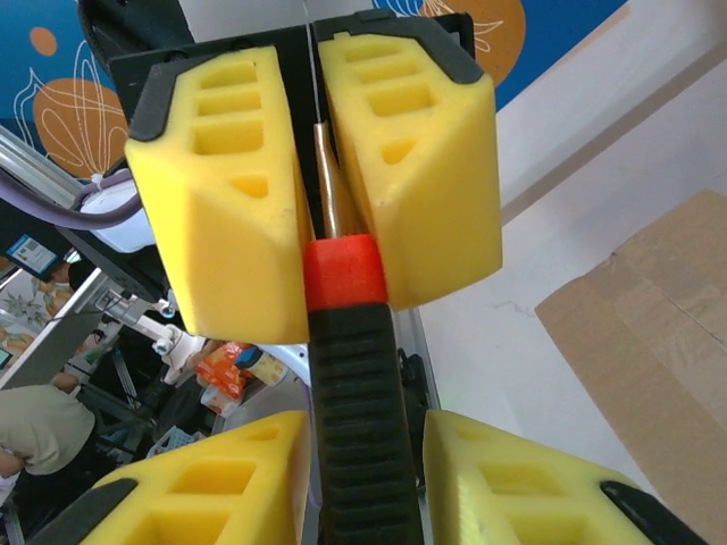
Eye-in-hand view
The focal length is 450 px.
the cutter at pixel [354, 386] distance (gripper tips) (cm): 3.2
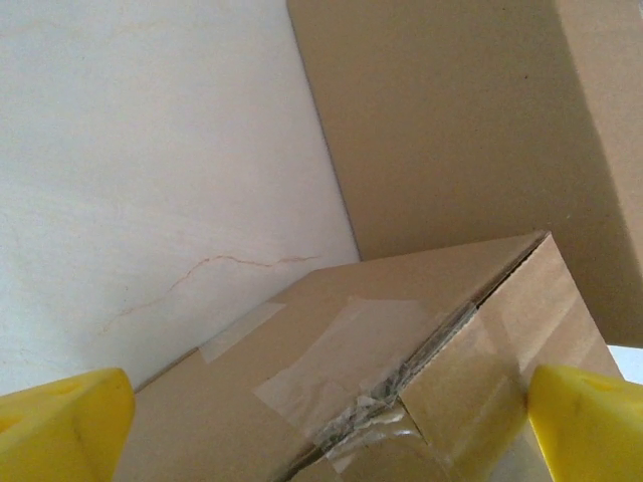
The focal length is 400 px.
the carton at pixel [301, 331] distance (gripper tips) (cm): 5.2
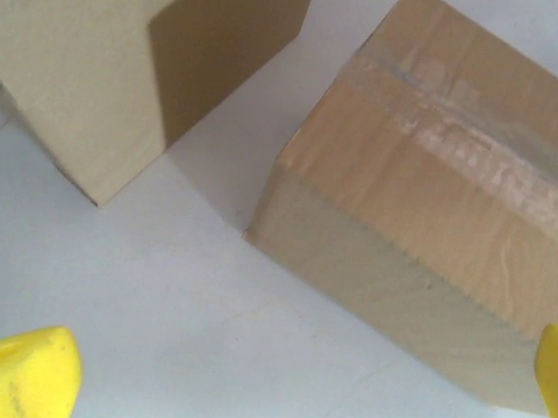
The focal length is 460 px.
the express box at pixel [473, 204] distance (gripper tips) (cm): 13.7
